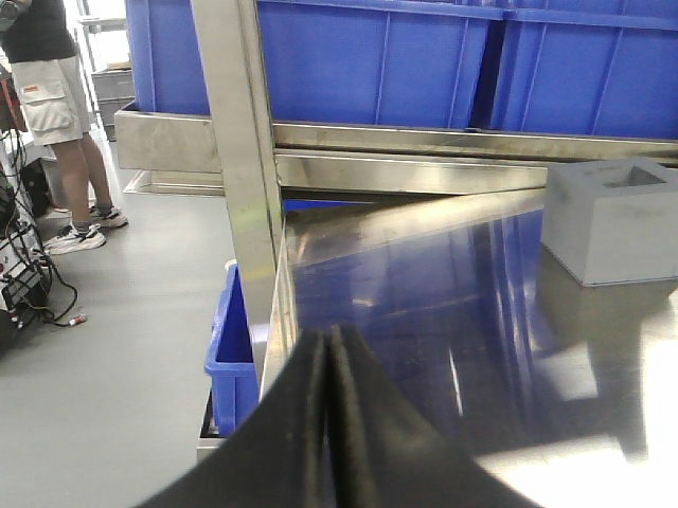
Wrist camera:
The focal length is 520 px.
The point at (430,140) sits 26.5 inches from the camera.
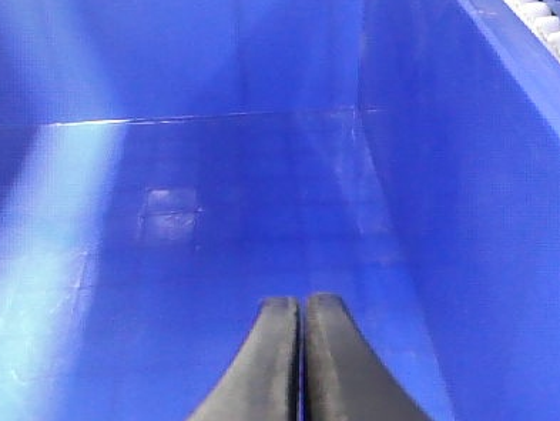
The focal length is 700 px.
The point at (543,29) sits 24.8 inches from the camera.
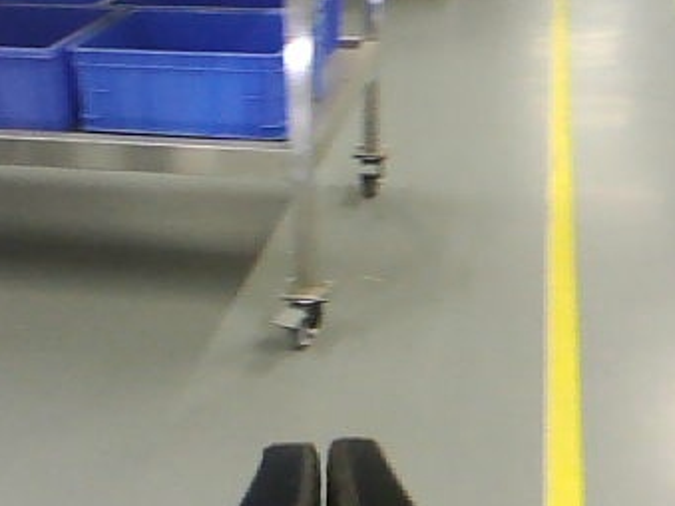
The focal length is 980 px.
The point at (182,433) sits 67.2 inches from the camera.
